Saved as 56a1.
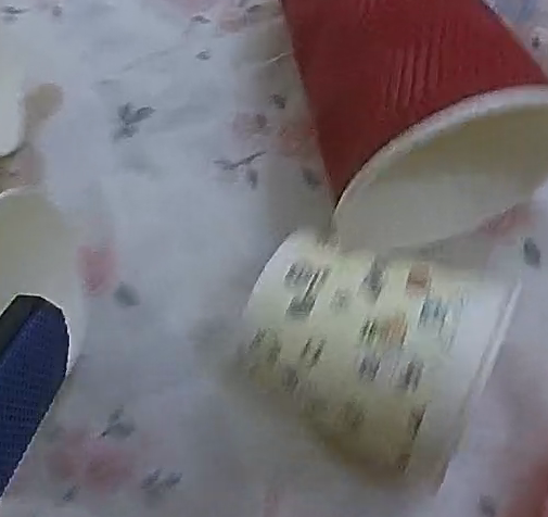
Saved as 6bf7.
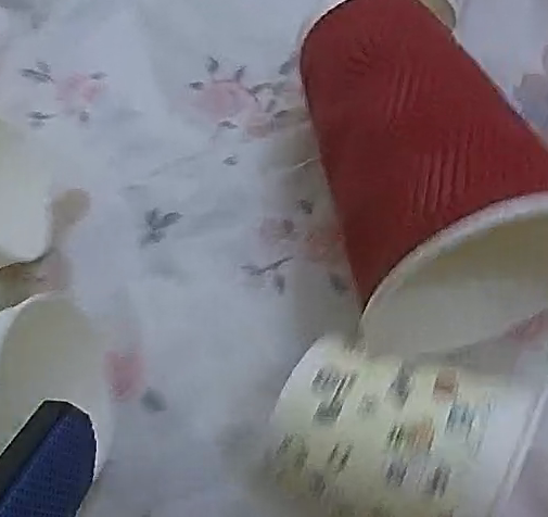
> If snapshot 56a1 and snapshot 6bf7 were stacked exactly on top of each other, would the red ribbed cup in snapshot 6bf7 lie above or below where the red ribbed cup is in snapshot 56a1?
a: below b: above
a
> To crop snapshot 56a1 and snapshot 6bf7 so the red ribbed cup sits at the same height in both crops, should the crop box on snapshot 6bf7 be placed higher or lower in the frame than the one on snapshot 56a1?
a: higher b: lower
b
